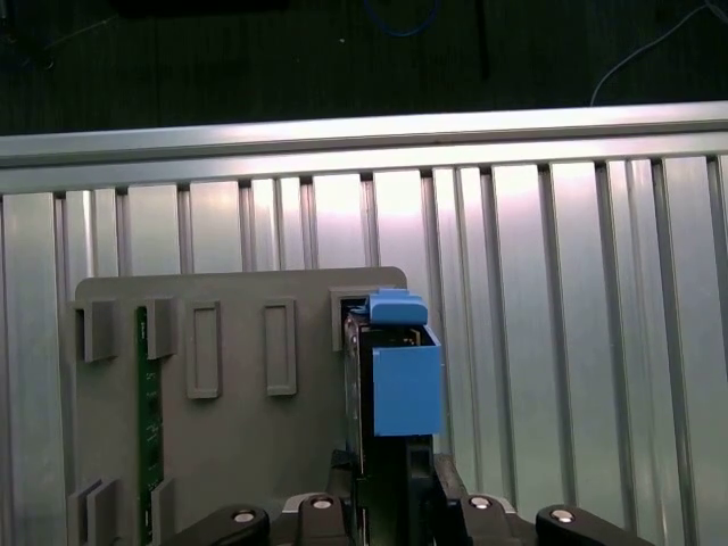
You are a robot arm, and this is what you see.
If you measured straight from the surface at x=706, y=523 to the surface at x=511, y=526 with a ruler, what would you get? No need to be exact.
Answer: ~12in
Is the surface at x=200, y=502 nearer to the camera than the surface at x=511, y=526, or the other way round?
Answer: the surface at x=511, y=526
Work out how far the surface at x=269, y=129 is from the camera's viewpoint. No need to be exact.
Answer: ~11in
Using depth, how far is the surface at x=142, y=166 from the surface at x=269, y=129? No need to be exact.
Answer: ~3in
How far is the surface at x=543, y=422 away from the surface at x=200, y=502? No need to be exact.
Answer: ~9in
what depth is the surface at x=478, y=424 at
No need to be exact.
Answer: ~11in
